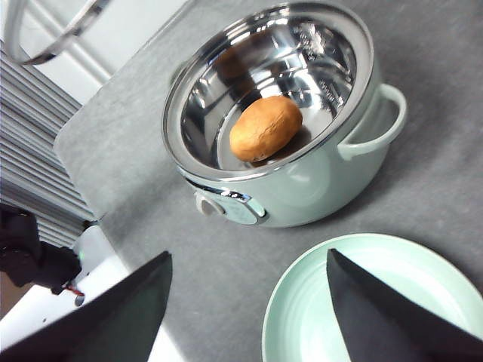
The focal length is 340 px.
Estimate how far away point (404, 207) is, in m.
0.367
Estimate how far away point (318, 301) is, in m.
0.353
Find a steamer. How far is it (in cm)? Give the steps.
Pixel: (302, 182)
Edge pixels: (180, 173), (377, 66)
Size in the image = sqrt((377 - 180)^2 + (173 - 66)^2) = 224 px
Physical size ≈ 21.6 cm
Distance from the camera = focal length * physical size / size in the image = 340 * 21.6 / 224 = 32.8 cm
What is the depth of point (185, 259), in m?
0.460
